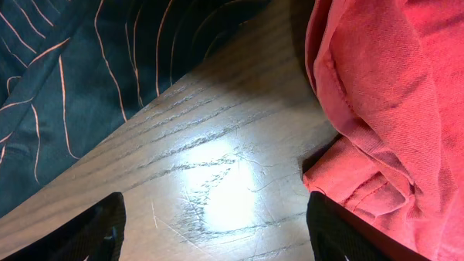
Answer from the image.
Suppose the image is mirrored across its vertical midline. Is the red garment at pixel (x=385, y=33) then right or left of centre? -> Left.
Nudging the black garment at pixel (x=83, y=47) so it sits further from the image's vertical centre line means moving it which way, right or left? -> Left.
Which side edge, right or left, would the black garment at pixel (x=83, y=47) leave the frame through if it took the longest horizontal path out? -> Right.
